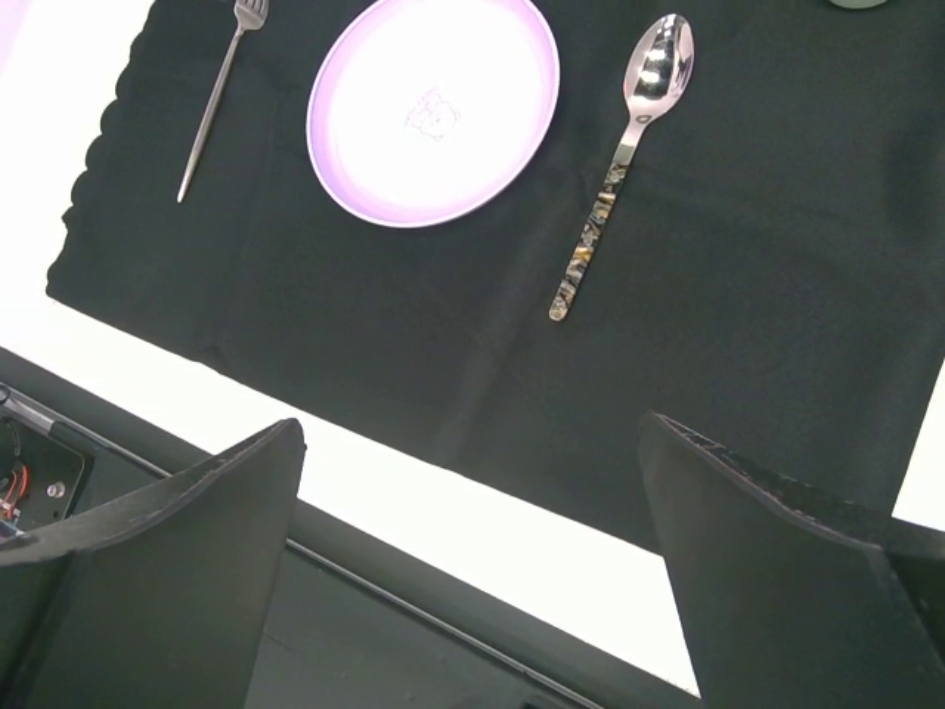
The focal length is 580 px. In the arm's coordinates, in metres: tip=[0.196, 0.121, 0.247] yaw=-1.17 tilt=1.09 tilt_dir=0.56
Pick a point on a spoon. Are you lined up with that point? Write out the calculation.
Spoon: at (660, 59)
Where the gripper would land, going straight down: (583, 452)
Gap right in the image: about 0.063 m
Gap up in the image: about 0.252 m
Image right, in the arm's axes = (cos(yaw), sin(yaw)) = (cos(-1.17), sin(-1.17)) = (0.390, -0.921)
Image up, in the arm's axes = (-sin(yaw), cos(yaw)) = (0.921, 0.390)
Move = gap right * image right + gap up * image up = 0.063 * (0.390, -0.921) + 0.252 * (0.921, 0.390) = (0.257, 0.040) m
New position = tip + move = (0.196, 0.121) + (0.257, 0.040) = (0.453, 0.161) m
Length of the move = sqrt(0.257^2 + 0.040^2) = 0.260 m
Lined up (within 0.02 m)? 0.260 >= 0.02, so no
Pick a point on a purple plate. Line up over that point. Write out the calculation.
Purple plate: at (434, 92)
Where the gripper would land, going straight down: (583, 452)
Gap right in the image: about -0.102 m
Gap up in the image: about 0.275 m
Image right, in the arm's axes = (cos(yaw), sin(yaw)) = (cos(-1.17), sin(-1.17)) = (0.390, -0.921)
Image up, in the arm's axes = (-sin(yaw), cos(yaw)) = (0.921, 0.390)
Move = gap right * image right + gap up * image up = -0.102 * (0.390, -0.921) + 0.275 * (0.921, 0.390) = (0.213, 0.201) m
New position = tip + move = (0.196, 0.121) + (0.213, 0.201) = (0.409, 0.322) m
Length of the move = sqrt(0.213^2 + 0.201^2) = 0.293 m
Lined up before moving (within 0.02 m)? 0.293 >= 0.02, so no
